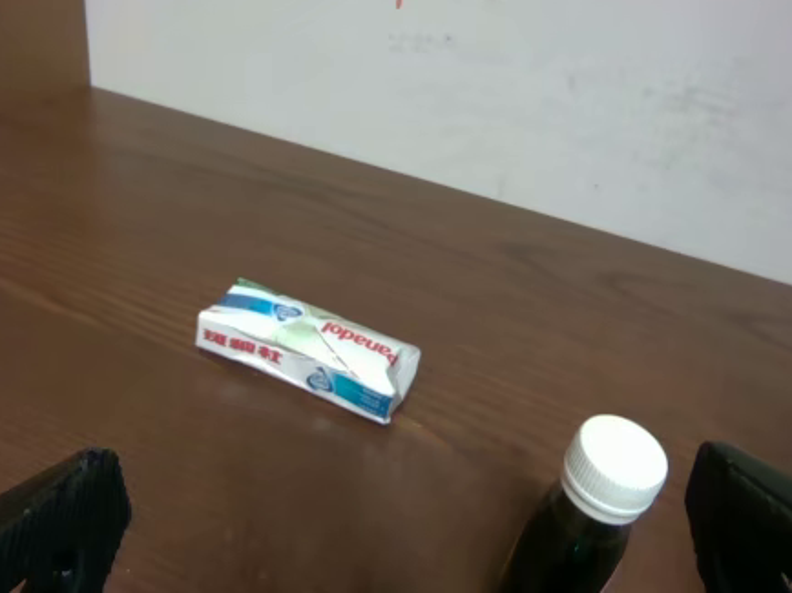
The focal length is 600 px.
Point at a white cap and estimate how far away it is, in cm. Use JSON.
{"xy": [617, 462], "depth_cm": 18.4}
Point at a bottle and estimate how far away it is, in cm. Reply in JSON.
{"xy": [573, 539], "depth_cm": 19.1}
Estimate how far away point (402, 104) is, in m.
0.590
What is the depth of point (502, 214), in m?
0.590
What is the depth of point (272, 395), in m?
0.335
